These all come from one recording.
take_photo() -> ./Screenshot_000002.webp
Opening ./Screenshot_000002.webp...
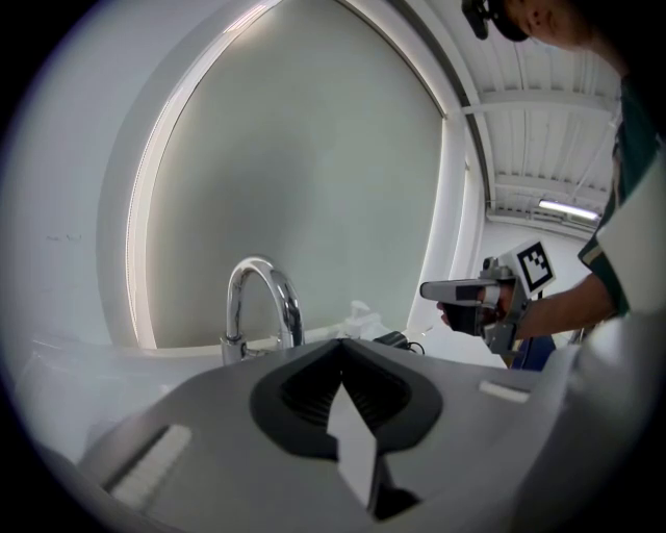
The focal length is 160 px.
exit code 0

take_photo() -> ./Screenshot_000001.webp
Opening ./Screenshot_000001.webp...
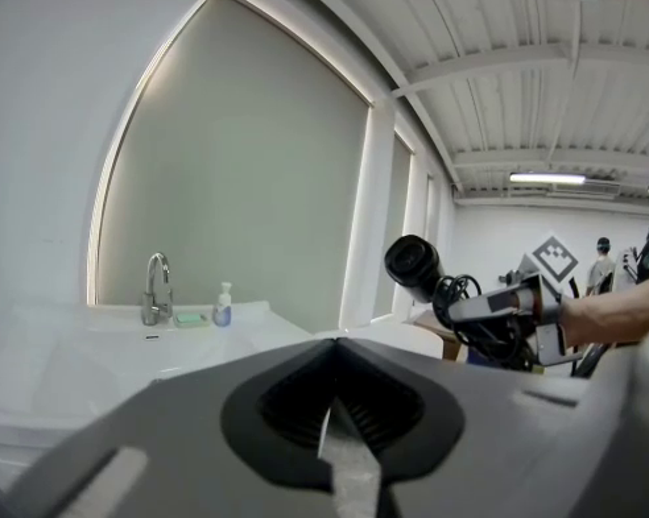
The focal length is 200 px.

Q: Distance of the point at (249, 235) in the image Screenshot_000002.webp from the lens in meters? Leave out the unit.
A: 0.386
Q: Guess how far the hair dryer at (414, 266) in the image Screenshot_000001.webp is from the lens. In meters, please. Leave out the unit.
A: 0.239
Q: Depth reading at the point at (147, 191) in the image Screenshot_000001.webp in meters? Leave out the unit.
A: 0.615
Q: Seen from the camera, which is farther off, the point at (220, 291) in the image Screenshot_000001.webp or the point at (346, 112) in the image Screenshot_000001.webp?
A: point at (346, 112) in the image Screenshot_000001.webp
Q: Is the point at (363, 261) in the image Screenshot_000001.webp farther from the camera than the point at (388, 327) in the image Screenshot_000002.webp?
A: Yes.
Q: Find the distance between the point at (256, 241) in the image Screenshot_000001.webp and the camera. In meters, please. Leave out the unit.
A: 1.019
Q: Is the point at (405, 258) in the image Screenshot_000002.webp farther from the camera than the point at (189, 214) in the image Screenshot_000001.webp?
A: Yes.
